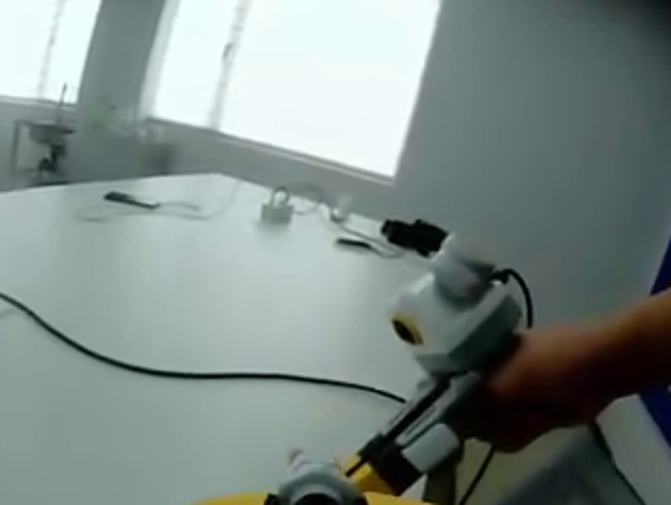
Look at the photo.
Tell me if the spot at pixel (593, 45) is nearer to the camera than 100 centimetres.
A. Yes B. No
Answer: B
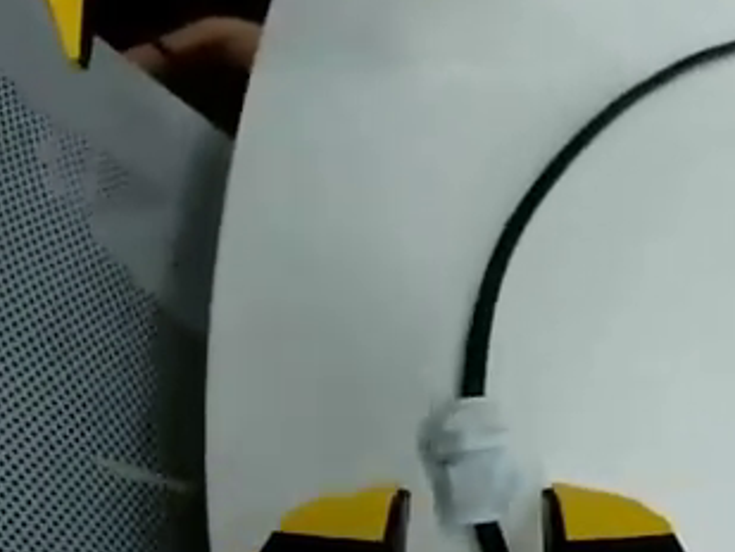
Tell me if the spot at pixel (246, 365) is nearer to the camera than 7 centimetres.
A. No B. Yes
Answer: A
